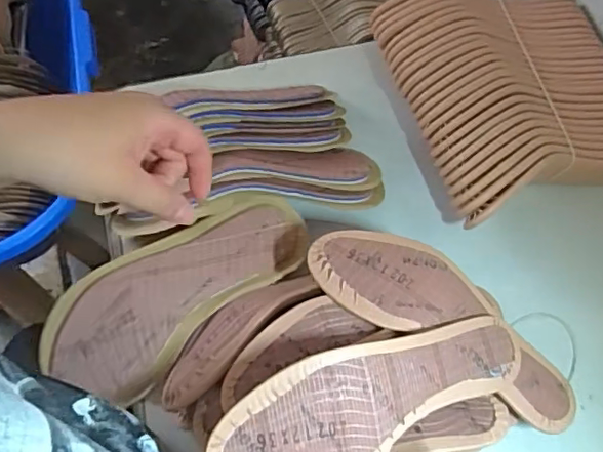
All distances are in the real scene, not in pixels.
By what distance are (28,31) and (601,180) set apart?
747mm

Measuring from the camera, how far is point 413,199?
55.3 centimetres

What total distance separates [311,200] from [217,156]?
0.300 feet

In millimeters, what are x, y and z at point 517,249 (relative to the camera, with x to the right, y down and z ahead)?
(199, 22, 518)

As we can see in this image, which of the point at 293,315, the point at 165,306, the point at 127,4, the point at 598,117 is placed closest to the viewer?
the point at 293,315

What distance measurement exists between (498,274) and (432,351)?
0.16 meters

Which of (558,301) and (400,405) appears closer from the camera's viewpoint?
(400,405)

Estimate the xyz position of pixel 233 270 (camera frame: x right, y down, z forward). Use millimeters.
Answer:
(-56, 37, 488)

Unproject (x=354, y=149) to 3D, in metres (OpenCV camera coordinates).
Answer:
(0.053, -0.076, 0.574)

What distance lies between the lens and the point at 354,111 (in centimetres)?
60.4

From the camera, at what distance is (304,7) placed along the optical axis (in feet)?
3.64

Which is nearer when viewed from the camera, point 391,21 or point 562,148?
point 562,148

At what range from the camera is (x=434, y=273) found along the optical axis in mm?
423

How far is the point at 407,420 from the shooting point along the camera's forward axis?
0.36m

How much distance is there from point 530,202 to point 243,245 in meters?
0.27

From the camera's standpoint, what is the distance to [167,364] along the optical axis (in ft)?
1.53

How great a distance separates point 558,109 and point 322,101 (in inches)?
8.85

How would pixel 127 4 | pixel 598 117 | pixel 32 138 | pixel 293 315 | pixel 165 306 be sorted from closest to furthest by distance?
1. pixel 32 138
2. pixel 293 315
3. pixel 165 306
4. pixel 598 117
5. pixel 127 4

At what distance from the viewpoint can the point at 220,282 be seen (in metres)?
0.48

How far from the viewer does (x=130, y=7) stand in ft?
5.95

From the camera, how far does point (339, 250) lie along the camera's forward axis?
437 millimetres

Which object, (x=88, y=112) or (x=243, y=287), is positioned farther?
(x=243, y=287)

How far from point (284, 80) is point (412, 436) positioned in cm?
39.4
